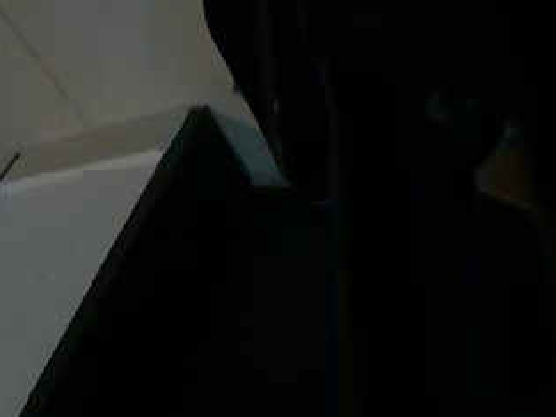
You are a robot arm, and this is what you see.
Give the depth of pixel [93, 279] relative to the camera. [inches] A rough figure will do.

26 inches.

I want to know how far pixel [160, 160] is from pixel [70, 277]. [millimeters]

157 millimeters.

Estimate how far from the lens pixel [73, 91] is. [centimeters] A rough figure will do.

86 centimeters.

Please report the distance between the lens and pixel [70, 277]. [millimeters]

694 millimeters.

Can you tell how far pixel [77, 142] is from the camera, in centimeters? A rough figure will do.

88 centimeters.

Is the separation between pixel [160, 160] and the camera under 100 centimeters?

Yes.

